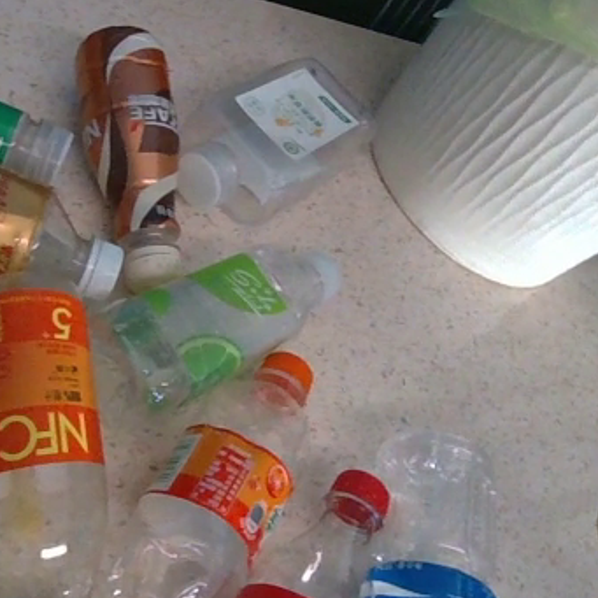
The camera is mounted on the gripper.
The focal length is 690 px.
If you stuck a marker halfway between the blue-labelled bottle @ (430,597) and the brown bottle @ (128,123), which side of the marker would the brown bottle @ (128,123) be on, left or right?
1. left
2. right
1
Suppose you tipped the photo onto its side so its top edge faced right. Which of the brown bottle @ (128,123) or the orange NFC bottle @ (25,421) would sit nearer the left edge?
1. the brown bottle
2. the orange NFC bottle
2
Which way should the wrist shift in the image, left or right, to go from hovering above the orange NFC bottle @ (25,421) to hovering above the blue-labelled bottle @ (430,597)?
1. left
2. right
2
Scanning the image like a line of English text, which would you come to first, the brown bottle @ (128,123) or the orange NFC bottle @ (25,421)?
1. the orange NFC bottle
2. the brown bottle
1
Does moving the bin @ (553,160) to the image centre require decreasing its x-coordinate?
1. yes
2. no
1
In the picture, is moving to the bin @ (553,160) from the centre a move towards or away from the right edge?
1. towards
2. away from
1
